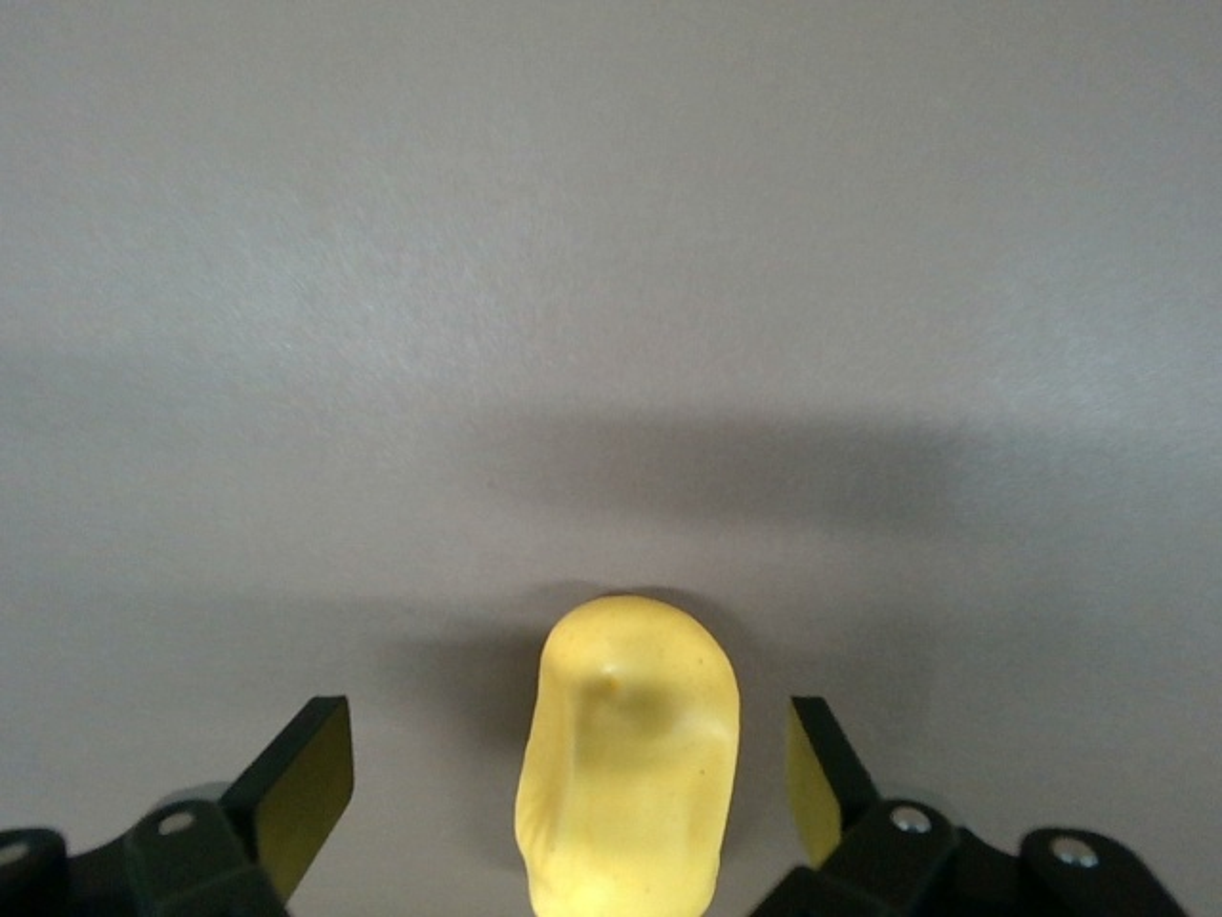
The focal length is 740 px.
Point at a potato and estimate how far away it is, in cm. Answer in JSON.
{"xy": [627, 755], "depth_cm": 16.8}
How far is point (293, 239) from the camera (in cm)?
19.8
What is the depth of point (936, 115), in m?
0.195
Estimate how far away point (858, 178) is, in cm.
19.7
